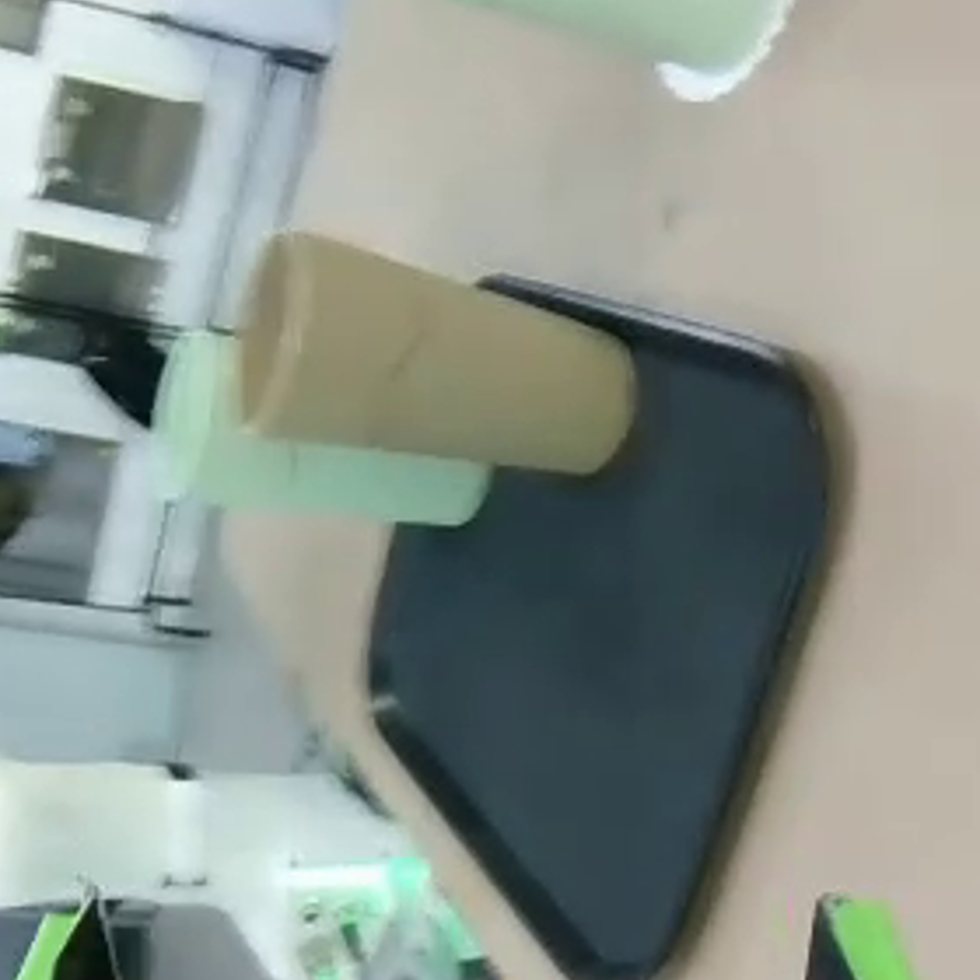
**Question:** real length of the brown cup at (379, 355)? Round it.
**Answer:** close to 16 cm

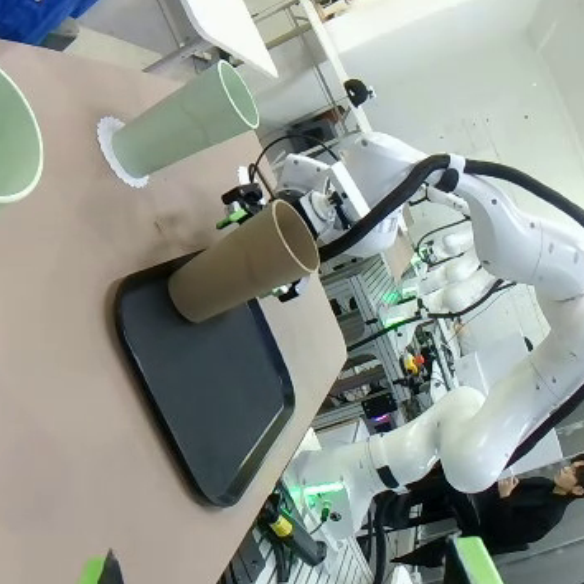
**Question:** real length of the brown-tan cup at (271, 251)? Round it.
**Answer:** close to 17 cm

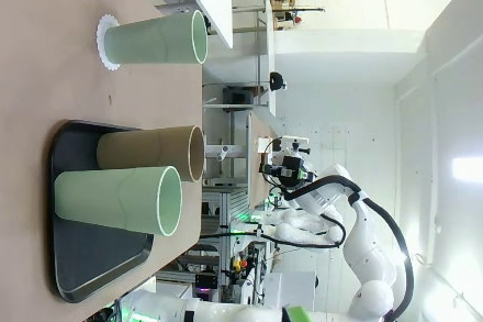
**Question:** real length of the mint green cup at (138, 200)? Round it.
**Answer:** close to 16 cm

